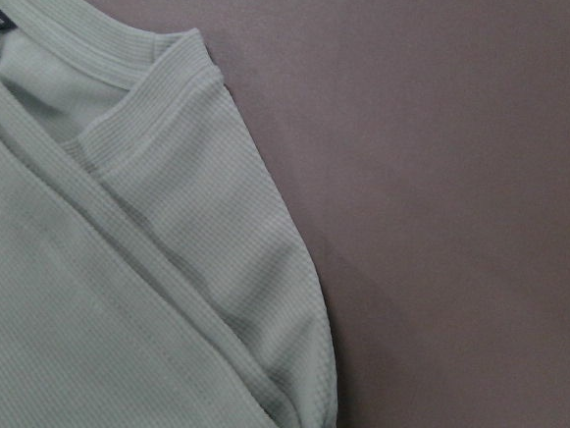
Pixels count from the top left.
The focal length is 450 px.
Prompt: Taking depth into account, what's the distance between point (456, 84) and point (309, 212) in cm?
Response: 7.4 centimeters

Prompt: Point (39, 190) from point (5, 171), distance in cm?
Response: 1.9 centimeters

Prompt: Determine the distance from point (74, 383) to point (138, 228). Use cm.
Response: 6.5 centimeters

Prompt: Guess how far point (74, 383) is from the lens. Use cm.
Response: 17.5 centimeters

Prompt: From this vantage point, how far off is point (456, 84) in cm?
Response: 17.5 centimeters

Prompt: Can you tell how far point (5, 171) is from the camera in cm?
Response: 18.6 centimeters

